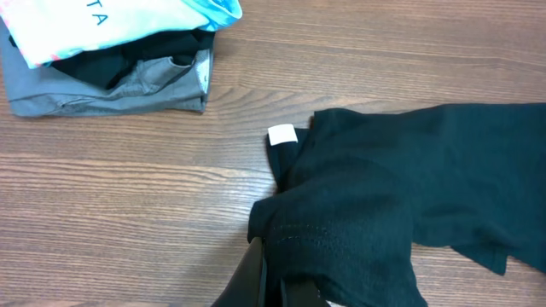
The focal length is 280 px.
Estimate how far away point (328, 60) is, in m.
0.44
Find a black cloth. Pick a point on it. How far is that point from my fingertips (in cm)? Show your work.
Where the fingertips would meet: pixel (271, 252), depth ~ 9.5 cm
Black cloth: pixel (99, 66), depth ~ 32.1 cm
Ahead = object depth - fingertip depth = 32.1 - 9.5 = 22.6 cm
Right of the fingertips ~ -20.4 cm
Down from the fingertips ~ -13.6 cm
Distance = sqrt(ahead**2 + right**2 + down**2) = sqrt(22.6**2 + (-20.4)**2 + (-13.6)**2) = 33.3 cm
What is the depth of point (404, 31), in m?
0.48
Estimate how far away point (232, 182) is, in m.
0.36
